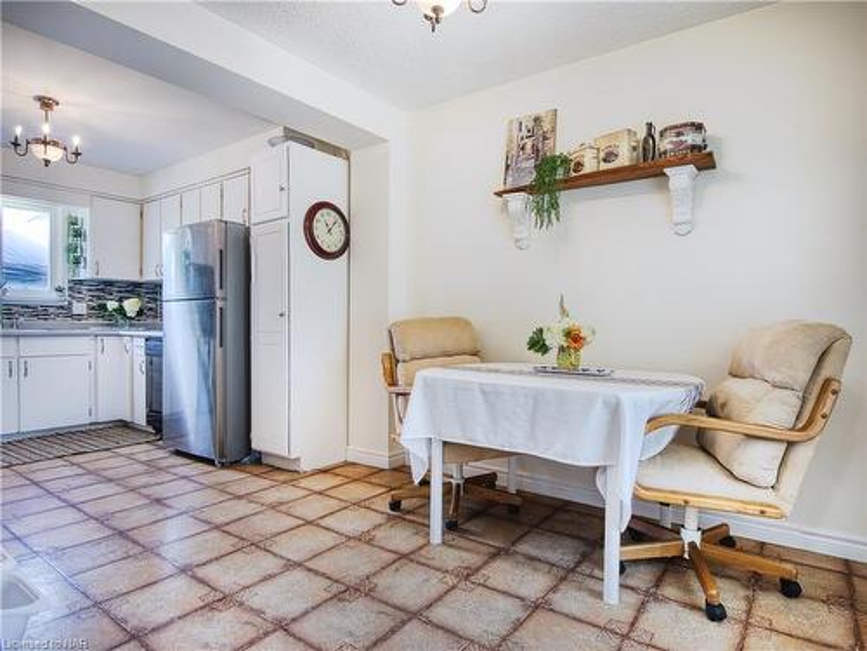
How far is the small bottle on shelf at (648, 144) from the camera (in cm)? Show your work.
Opposite edges: (648, 121), (648, 162)
Real span ≈ 20.9 cm
Span in the image = 162 − 121 = 41 px
Focal length ≈ 500 px
Distance from the camera = focal length × real span / span in the image = 500 × 20.9 / 41 = 254.9 cm
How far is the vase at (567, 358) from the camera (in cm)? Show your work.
Opposite edges: (555, 358), (581, 358)
Real span ≈ 12.3 cm
Span in the image = 581 − 555 = 26 px
Distance from the camera = focal length × real span / span in the image = 500 × 12.3 / 26 = 236.5 cm
